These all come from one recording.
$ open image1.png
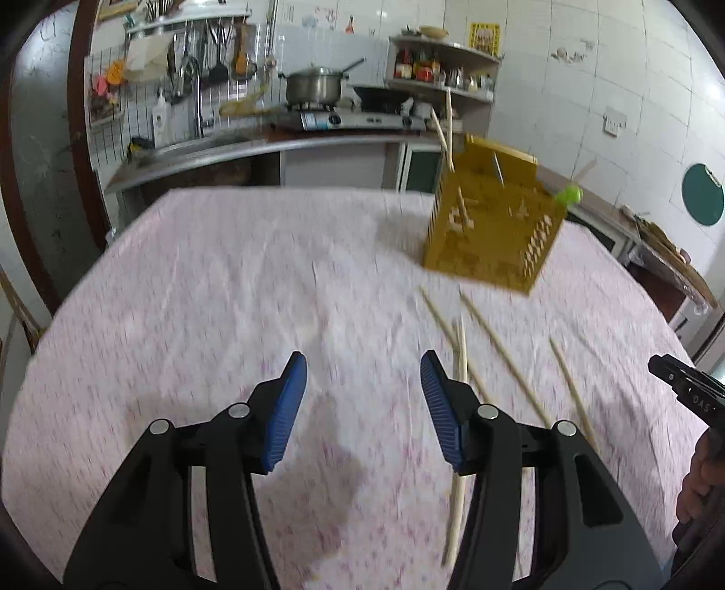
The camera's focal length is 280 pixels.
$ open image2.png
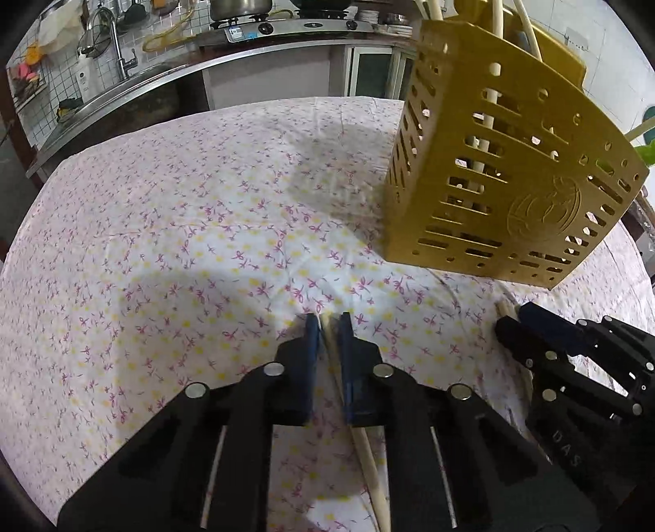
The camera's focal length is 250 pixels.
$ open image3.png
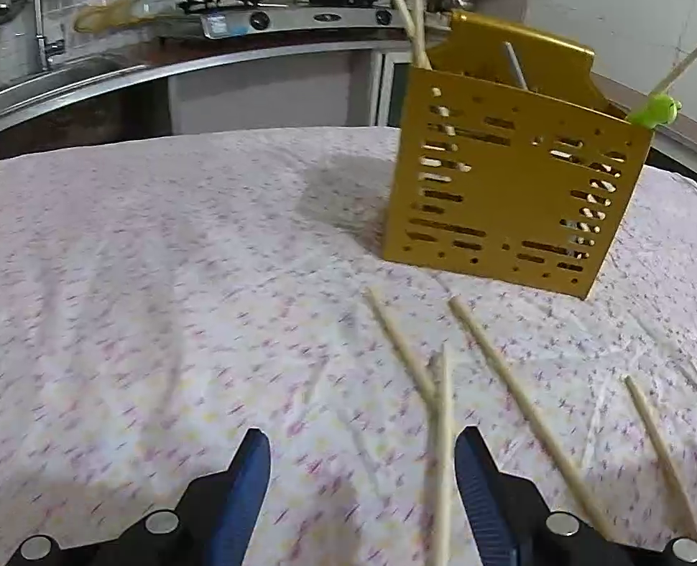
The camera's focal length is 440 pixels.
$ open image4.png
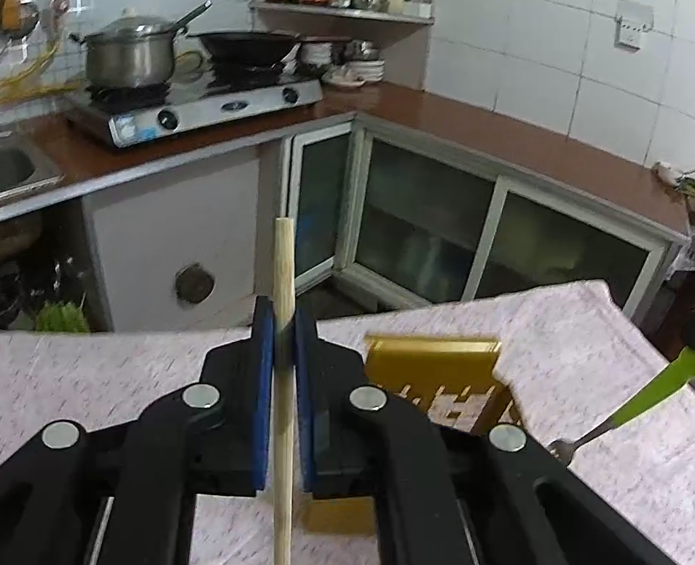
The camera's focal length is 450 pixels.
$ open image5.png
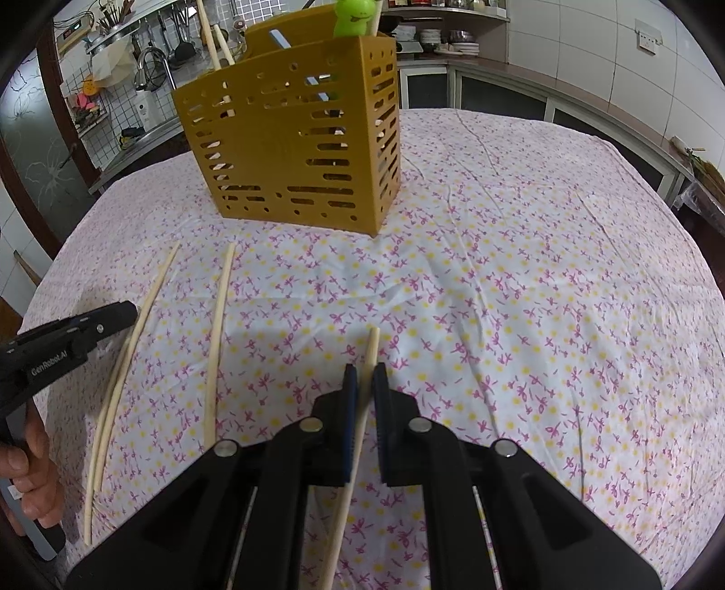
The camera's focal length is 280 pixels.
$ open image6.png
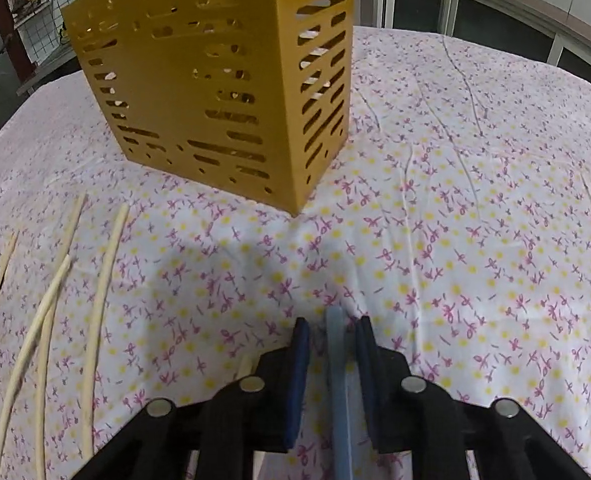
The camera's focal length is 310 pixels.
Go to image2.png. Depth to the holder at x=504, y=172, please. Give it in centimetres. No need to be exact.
Approx. 8 centimeters.

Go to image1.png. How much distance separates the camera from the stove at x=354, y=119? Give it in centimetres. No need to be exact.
Approx. 102 centimeters.

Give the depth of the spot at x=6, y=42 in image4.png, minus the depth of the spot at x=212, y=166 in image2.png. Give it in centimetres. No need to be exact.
66 centimeters.

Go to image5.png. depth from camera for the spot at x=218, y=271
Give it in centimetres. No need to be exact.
Approx. 18 centimeters.

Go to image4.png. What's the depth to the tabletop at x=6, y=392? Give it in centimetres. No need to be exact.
Approx. 37 centimeters.

